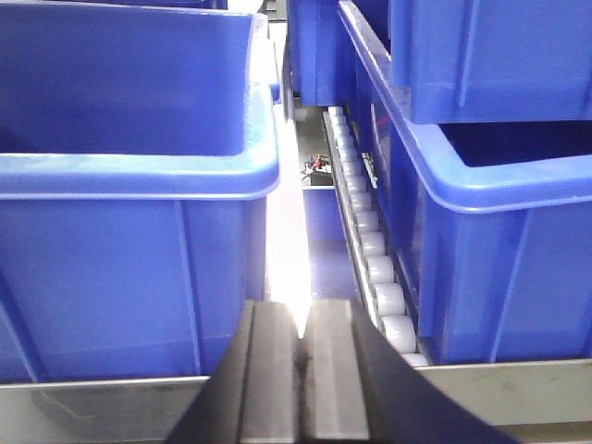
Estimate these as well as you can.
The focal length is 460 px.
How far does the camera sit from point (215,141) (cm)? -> about 54.9 centimeters
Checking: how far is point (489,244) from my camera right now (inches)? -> about 9.7 inches
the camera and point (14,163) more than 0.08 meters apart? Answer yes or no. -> yes
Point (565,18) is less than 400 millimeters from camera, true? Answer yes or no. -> yes
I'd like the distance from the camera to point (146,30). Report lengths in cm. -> about 47.9 centimeters
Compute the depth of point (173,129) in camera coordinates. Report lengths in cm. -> about 53.8 centimeters
